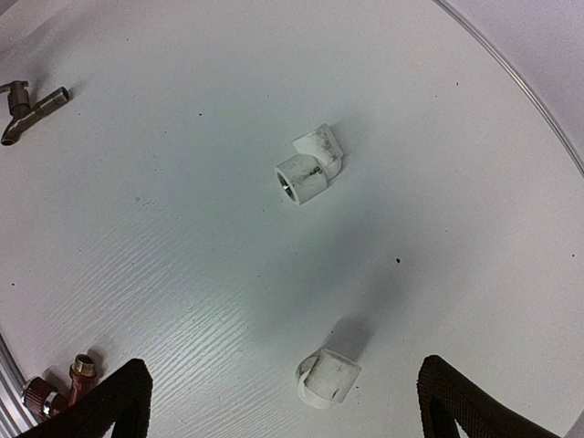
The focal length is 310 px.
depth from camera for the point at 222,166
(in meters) 0.28 m
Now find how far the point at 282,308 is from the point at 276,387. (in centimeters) 7 cm
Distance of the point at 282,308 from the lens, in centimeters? 26 cm
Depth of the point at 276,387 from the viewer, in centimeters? 25 cm
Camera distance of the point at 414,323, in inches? 10 in
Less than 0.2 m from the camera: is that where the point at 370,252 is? no
